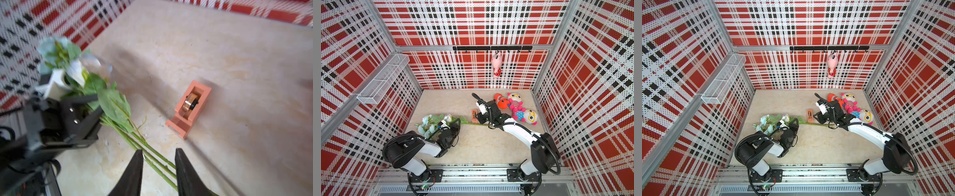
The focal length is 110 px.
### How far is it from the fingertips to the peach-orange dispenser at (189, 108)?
about 15.0 cm

